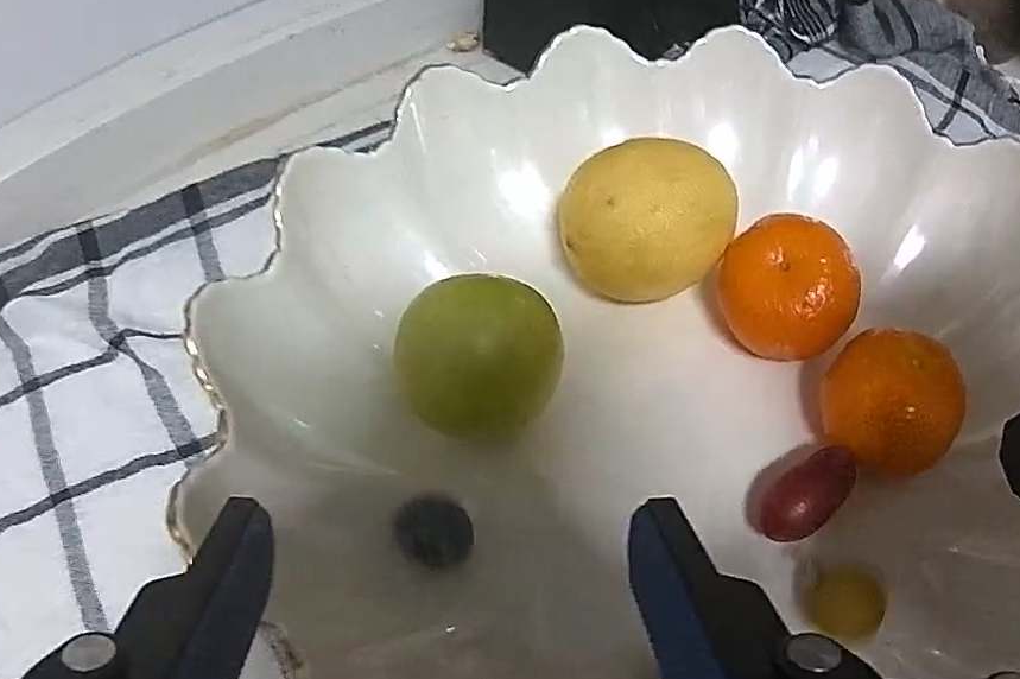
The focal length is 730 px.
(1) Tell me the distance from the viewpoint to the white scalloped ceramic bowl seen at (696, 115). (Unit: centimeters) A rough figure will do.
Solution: 26
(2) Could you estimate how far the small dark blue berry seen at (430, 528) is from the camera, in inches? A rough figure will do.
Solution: 8
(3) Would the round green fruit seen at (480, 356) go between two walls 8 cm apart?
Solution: yes
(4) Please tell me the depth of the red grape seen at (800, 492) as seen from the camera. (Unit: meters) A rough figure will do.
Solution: 0.18
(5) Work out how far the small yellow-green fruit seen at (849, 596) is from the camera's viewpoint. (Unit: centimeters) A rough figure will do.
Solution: 16
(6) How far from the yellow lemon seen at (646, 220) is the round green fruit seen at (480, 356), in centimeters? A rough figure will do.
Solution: 7
